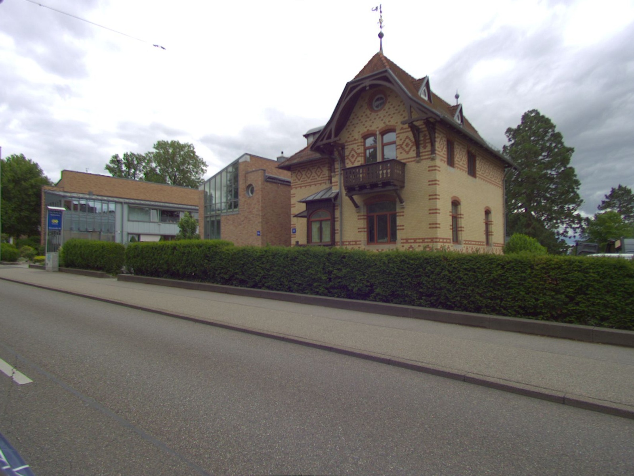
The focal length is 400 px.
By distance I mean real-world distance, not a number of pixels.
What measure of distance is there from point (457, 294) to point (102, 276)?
16.8m

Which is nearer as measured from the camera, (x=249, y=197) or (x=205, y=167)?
(x=249, y=197)

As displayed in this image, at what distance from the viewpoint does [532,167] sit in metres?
53.3

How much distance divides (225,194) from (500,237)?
68.9 feet

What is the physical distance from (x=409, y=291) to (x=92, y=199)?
39.9 meters

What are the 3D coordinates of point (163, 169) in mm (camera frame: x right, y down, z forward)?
(-28765, -12509, 73174)

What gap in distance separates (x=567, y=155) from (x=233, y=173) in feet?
147

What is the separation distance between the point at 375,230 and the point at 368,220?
68 cm

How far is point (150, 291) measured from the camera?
42.8ft

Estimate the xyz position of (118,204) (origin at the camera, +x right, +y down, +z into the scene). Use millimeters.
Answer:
(-21401, -3447, 41812)

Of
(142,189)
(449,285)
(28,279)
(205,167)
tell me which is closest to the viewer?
(449,285)

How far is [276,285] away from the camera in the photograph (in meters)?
11.6

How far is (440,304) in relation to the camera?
865 centimetres

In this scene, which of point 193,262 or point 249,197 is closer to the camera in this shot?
point 193,262

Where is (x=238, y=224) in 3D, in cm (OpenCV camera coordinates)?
(-571, -96, 2837)

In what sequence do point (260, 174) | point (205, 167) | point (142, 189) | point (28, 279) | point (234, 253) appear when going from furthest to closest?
point (205, 167)
point (142, 189)
point (260, 174)
point (28, 279)
point (234, 253)

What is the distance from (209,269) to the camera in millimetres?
13716

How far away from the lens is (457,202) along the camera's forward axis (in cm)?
1969

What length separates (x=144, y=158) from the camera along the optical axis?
73.9 metres

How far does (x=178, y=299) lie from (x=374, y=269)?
5560mm

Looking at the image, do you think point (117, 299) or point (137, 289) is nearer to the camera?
point (117, 299)

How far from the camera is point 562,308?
7.27m

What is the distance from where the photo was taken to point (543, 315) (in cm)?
750
